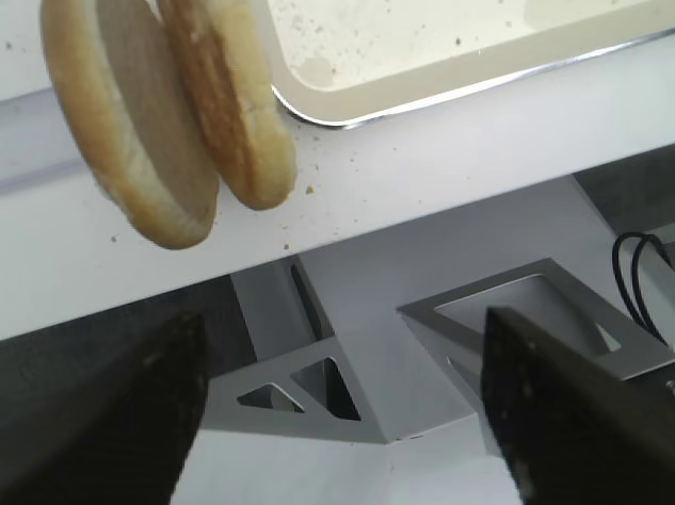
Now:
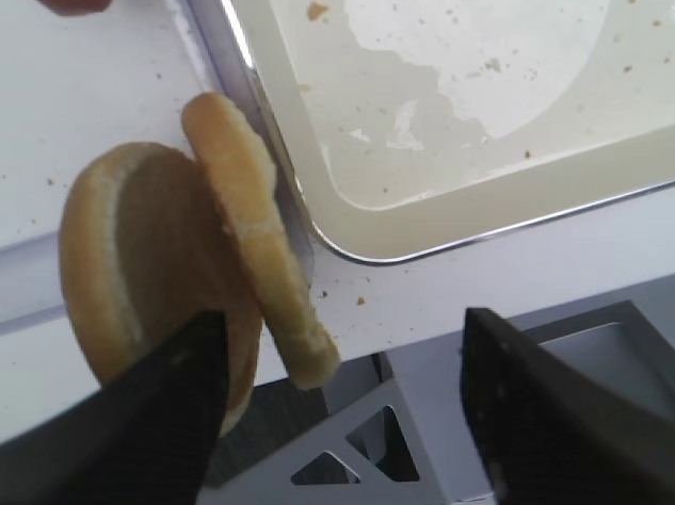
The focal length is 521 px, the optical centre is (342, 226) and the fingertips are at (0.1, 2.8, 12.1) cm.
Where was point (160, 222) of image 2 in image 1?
[128, 39]
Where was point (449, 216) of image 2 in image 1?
[392, 92]
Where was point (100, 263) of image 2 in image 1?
[87, 39]
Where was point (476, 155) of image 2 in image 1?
[414, 39]
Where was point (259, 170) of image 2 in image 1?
out of view
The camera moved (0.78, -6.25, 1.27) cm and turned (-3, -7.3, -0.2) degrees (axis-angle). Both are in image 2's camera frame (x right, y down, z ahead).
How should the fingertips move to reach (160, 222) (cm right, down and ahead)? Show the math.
In image 1: (128, 39)
Lens distortion: small
With the camera's turn undone = (128, 39) rotated by (3, 7.3, 0.2) degrees = (199, 16)
Parallax in y = 16 - 222 = -206 px
Pixels from centre = 16 - 226 = -210 px
Depth = (focal length * move down - pixels from centre * move ahead) / parallax = (521 * (-6.25) - (-210) * 1.27) / (-206) = (-3256.25 - (-266.7)) / (-206) = -2989.55 / (-206) = 14.5 cm
Right of the camera = (x - centre x) * depth / focal length = (160 - 342) * 14.5 / 521 = -5.1 cm
Down from the camera = (y - centre y) * depth / focal length = (222 - 226) * 14.5 / 521 = -0.1 cm
From the fingertips = (right, down, depth) - fingertips = (-5.1, -0.1, 14.5) - (0.1, 2.8, 12.1) = (-5.2, -2.9, 2.4) cm
Between the fingers? no
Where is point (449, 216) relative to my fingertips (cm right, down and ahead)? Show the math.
In image 1: (392, 92)
Lens distortion: small
With the camera's turn undone = (392, 92) rotated by (3, 7.3, 0.2) degrees = (462, 60)
Parallax in y = 60 - 216 = -156 px
Pixels from centre = 60 - 226 = -166 px
Depth = (focal length * move down - pixels from centre * move ahead) / parallax = (521 * (-6.25) - (-166) * 1.27) / (-156) = (-3256.25 - (-210.82)) / (-156) = -3045.43 / (-156) = 19.5 cm
Right of the camera = (x - centre x) * depth / focal length = (449 - 342) * 19.5 / 521 = 4.0 cm
Down from the camera = (y - centre y) * depth / focal length = (216 - 226) * 19.5 / 521 = -0.4 cm
From the fingertips = (right, down, depth) - fingertips = (4.0, -0.4, 19.5) - (0.1, 2.8, 12.1) = (3.9, -3.2, 7.4) cm
Between the fingers? no
